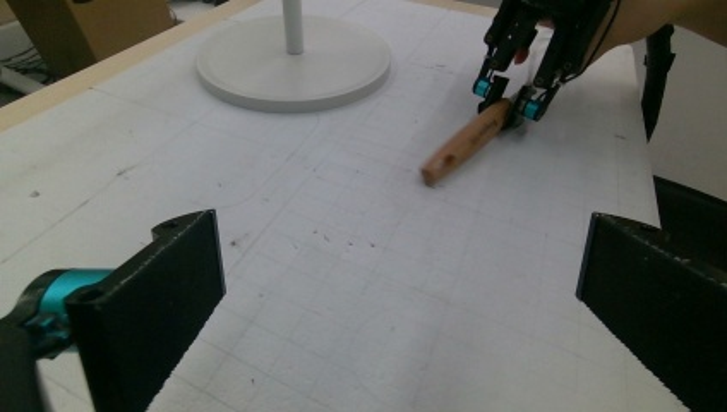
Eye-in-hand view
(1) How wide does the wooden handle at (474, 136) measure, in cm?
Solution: approx. 2.2 centimeters
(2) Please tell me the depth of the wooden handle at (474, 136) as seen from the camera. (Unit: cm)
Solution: approx. 30.2 centimeters
